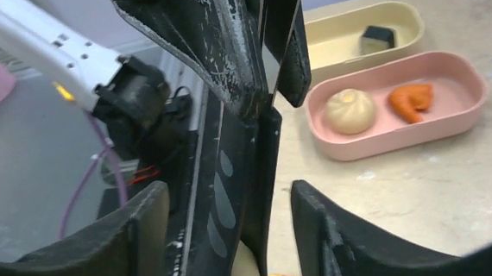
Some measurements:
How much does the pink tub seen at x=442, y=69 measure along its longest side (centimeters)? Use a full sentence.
Along its longest axis, the pink tub seen at x=442, y=69 measures 19.4 cm.
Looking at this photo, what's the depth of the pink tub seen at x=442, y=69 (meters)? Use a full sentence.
From the viewpoint of this photo, the pink tub seen at x=442, y=69 is 0.451 m away.
